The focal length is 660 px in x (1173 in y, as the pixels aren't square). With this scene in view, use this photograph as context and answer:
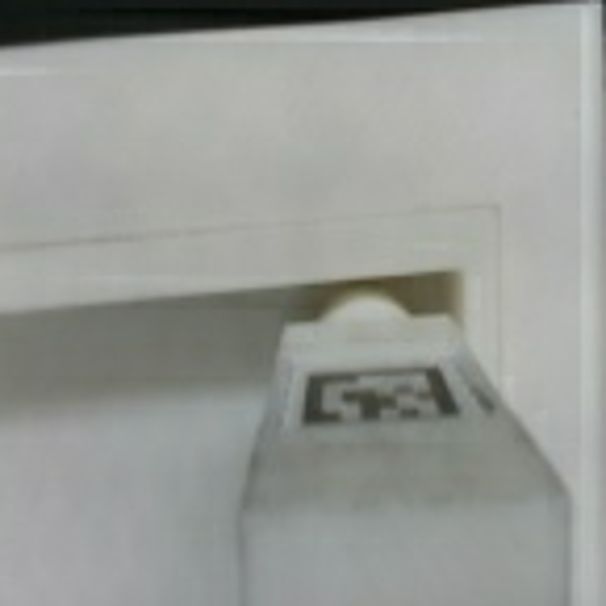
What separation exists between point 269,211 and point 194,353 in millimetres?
37

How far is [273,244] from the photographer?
12.7 centimetres

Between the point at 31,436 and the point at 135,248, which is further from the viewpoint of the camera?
the point at 31,436

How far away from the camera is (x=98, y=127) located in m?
0.127

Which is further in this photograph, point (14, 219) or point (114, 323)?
point (114, 323)

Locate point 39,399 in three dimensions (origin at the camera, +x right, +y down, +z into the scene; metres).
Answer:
(-0.060, 0.012, 0.156)

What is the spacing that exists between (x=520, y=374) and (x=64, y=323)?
0.331 ft

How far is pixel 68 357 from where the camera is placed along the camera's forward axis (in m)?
0.156

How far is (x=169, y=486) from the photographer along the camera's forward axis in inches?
6.15

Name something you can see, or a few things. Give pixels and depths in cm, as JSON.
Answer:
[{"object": "slab", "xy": [131, 252], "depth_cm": 12.8}, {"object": "leg", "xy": [390, 545], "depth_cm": 6.2}]

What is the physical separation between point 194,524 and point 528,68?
9.3cm

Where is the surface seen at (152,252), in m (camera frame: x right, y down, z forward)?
(-0.028, -0.005, 0.128)

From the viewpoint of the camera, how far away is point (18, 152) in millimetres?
128

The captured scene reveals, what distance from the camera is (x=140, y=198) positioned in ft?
0.418

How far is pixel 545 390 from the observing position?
124 millimetres

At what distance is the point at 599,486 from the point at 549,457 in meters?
0.010

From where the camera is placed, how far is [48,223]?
0.423ft
